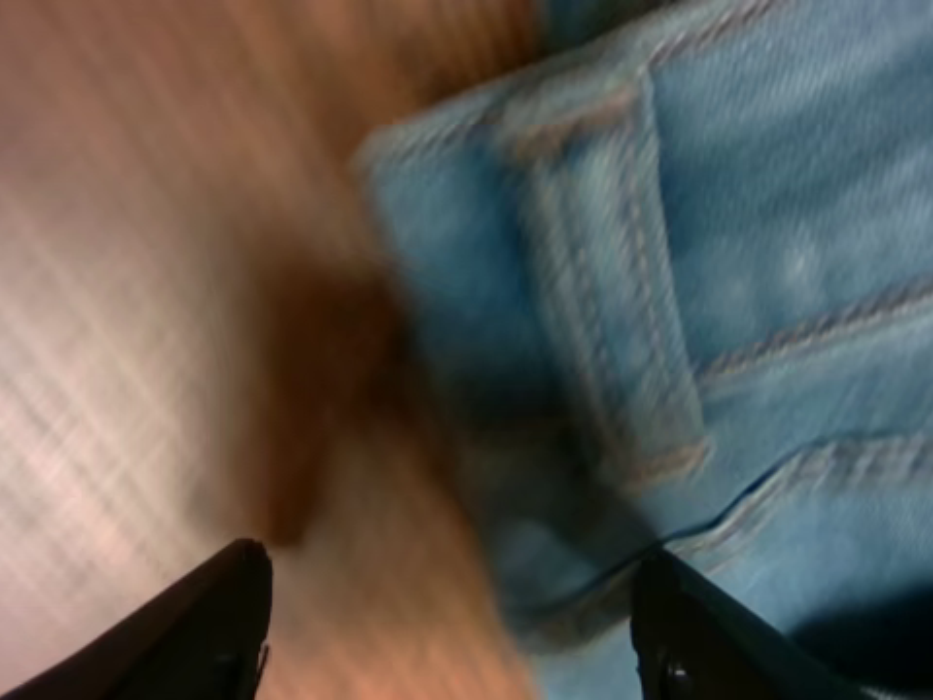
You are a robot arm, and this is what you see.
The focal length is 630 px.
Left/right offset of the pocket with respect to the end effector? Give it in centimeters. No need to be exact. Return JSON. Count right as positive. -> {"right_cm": 7}
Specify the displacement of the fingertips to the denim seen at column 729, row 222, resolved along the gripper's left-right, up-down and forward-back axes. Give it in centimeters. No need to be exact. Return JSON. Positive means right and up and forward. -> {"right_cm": 3, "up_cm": 5, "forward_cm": 1}
